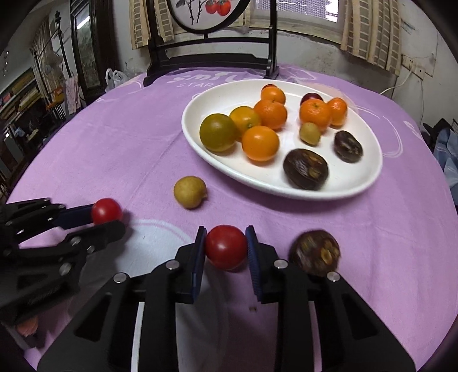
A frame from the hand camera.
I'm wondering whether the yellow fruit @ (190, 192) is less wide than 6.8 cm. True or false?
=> True
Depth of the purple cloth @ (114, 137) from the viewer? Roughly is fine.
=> 23 cm
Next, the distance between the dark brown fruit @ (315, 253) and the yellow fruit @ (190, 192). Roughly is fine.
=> 10 cm
